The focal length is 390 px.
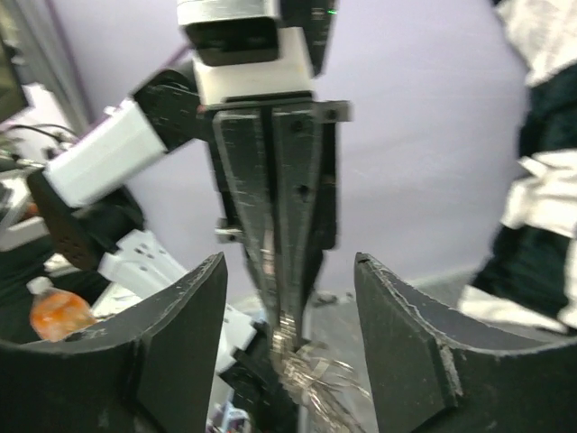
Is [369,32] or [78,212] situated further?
[369,32]

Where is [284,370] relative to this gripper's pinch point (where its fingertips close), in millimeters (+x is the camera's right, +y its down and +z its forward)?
(-2, 55, 34)

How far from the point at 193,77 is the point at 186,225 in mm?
526

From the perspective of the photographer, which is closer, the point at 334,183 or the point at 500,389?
the point at 500,389

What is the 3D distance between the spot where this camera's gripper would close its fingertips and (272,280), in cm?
4.4

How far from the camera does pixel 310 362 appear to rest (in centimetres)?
19.2

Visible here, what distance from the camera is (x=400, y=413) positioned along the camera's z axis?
0.291ft

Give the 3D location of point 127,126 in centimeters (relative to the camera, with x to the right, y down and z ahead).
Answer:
(-13.9, -7.7, 33.8)

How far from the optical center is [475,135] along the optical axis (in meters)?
0.655

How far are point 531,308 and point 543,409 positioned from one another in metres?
0.610

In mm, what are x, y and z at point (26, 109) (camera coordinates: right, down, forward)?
(-376, -154, 561)

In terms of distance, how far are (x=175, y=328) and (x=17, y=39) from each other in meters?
0.707

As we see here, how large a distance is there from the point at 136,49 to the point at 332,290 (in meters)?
0.567

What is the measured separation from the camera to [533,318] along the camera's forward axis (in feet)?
1.783

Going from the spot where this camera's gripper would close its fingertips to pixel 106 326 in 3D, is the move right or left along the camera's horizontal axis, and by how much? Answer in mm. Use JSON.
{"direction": "left", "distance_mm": 39}

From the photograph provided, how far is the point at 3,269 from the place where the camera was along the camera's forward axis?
1.336m

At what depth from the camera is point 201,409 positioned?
0.110 meters

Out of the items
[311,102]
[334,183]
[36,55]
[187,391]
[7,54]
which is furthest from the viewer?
[36,55]

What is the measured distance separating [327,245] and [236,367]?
0.279 meters

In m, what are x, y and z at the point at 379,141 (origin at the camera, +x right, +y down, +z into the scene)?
(0.158, -0.131, 0.676)

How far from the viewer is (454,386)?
58 mm

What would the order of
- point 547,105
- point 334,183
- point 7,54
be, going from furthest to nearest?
point 7,54
point 547,105
point 334,183

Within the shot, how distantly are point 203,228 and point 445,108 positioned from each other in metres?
0.496

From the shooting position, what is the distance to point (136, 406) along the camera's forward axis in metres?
0.066

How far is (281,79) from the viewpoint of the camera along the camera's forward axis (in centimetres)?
20.1

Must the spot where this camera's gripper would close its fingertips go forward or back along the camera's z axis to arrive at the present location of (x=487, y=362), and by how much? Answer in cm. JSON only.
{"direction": "back", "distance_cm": 10.1}

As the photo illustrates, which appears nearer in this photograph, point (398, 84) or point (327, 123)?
point (327, 123)
